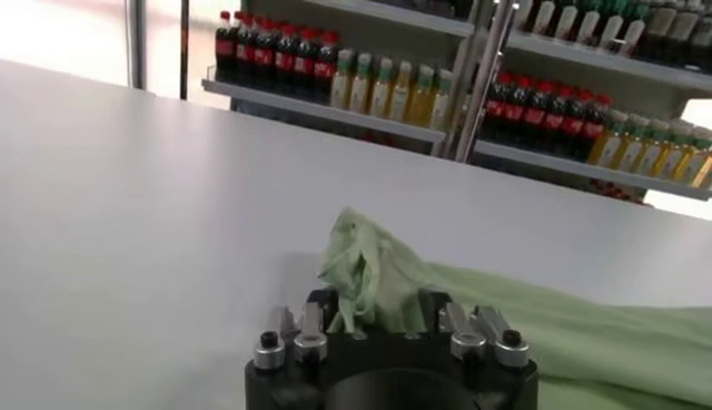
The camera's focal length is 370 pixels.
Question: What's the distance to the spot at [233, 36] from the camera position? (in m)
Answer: roughly 1.25 m

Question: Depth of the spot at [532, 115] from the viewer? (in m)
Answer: roughly 1.26 m

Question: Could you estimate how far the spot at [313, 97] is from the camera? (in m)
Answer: roughly 1.30 m

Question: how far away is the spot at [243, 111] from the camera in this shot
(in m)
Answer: roughly 1.59 m

